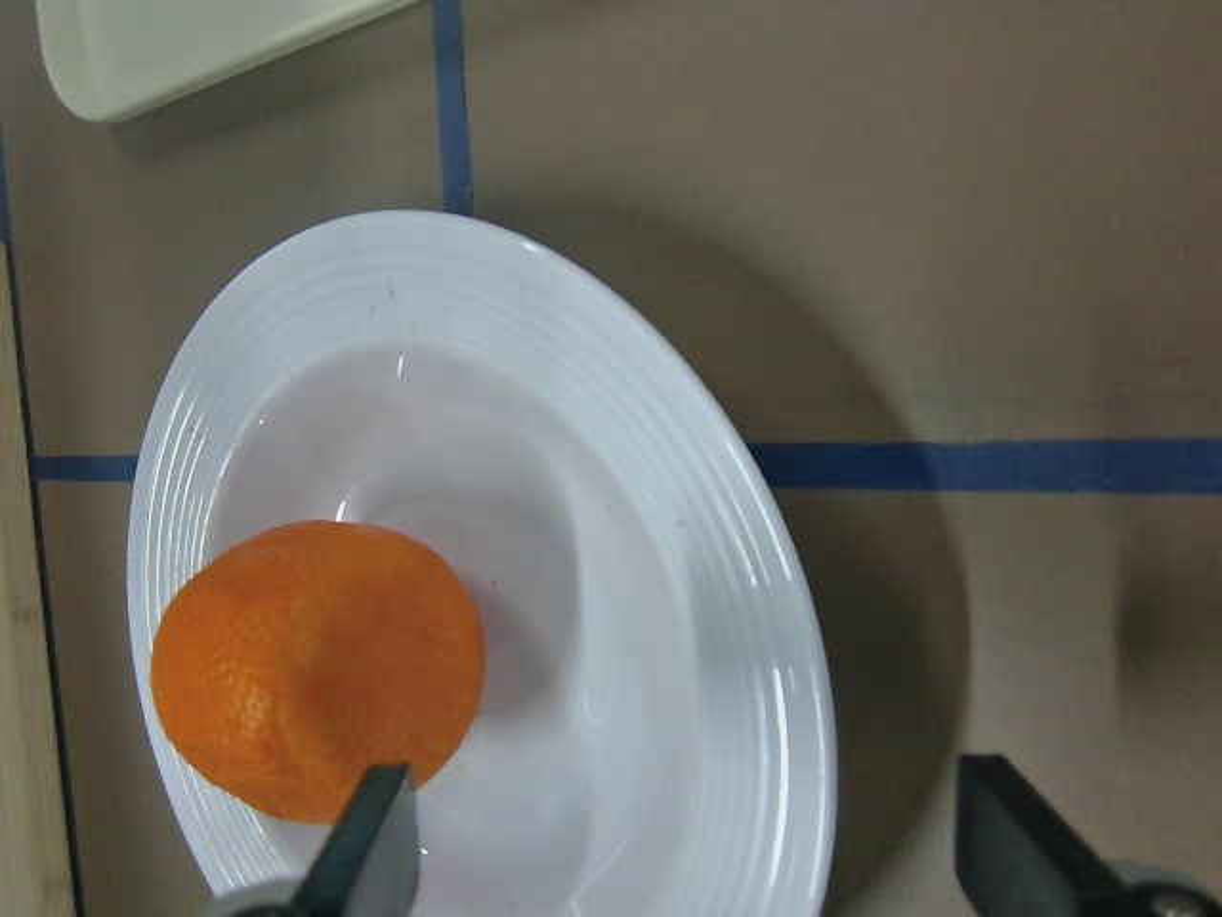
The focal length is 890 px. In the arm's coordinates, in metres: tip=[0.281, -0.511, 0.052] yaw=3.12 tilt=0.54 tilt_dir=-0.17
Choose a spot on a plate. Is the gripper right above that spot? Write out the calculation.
Plate: pixel (409, 371)
Going straight down, the gripper lands at: (727, 741)
Gap right in the image ≈ -0.083 m
Gap up in the image ≈ 0.078 m
Image right, in the arm's axes = (cos(yaw), sin(yaw)) = (cos(3.12), sin(3.12)) = (-1.000, 0.022)
Image up, in the arm's axes = (-sin(yaw), cos(yaw)) = (-0.022, -1.000)
Move = gap right · image right + gap up · image up = -0.083 · (-1.000, 0.022) + 0.078 · (-0.022, -1.000) = (0.081, -0.080) m
Target = tip + move = (0.281, -0.511) + (0.081, -0.080) = (0.362, -0.591) m
Distance to move = √(0.081² + (-0.080)²) = 0.114 m
Lined up (within 0.02 m)? 0.114 ≥ 0.02, so no
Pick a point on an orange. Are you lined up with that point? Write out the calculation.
Orange: pixel (319, 654)
Going straight down, the gripper lands at: (727, 741)
Gap right in the image ≈ -0.081 m
Gap up in the image ≈ 0.016 m
Image right, in the arm's axes = (cos(yaw), sin(yaw)) = (cos(3.12), sin(3.12)) = (-1.000, 0.022)
Image up, in the arm's axes = (-sin(yaw), cos(yaw)) = (-0.022, -1.000)
Move = gap right · image right + gap up · image up = -0.081 · (-1.000, 0.022) + 0.016 · (-0.022, -1.000) = (0.081, -0.018) m
Target = tip + move = (0.281, -0.511) + (0.081, -0.018) = (0.362, -0.529) m
Distance to move = √(0.081² + (-0.018)²) = 0.083 m
Lined up (within 0.02 m)? 0.083 ≥ 0.02, so no
